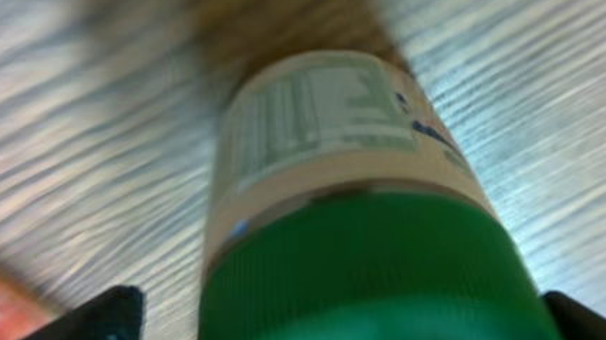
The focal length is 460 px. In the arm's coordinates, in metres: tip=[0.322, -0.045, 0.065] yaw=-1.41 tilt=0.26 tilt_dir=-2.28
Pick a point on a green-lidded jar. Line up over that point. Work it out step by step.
Green-lidded jar: at (370, 303)
Going straight down, the gripper lands at: (305, 127)
Offset right in the image ≈ 0.002 m
Offset up in the image ≈ 0.028 m (measured parallel to the ground, though from here the point appears below the landing spot)
Image right, in the arm's axes = (cos(yaw), sin(yaw)) = (cos(-1.41), sin(-1.41)) = (0.160, -0.987)
Image up, in the arm's axes = (-sin(yaw), cos(yaw)) = (0.987, 0.160)
Move = offset right × image right + offset up × image up = 0.002 × (0.160, -0.987) + 0.028 × (0.987, 0.160) = (0.028, 0.003) m
New position = tip + move = (0.322, -0.045) + (0.028, 0.003) = (0.350, -0.042) m
Length of the move = √(0.028² + 0.003²) = 0.028 m
Lined up before moving (within 0.02 m)? 0.028 ≥ 0.02, so no
